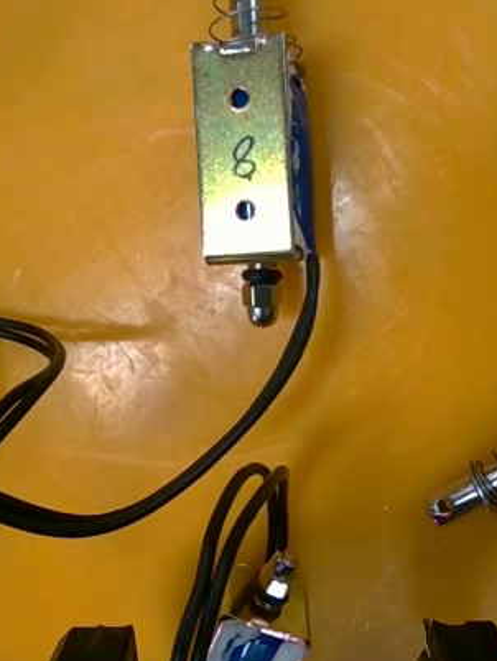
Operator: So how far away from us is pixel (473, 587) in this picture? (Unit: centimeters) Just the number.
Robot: 10.5
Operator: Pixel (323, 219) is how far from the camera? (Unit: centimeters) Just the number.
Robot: 10.2
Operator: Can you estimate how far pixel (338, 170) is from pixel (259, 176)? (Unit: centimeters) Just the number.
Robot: 1.8
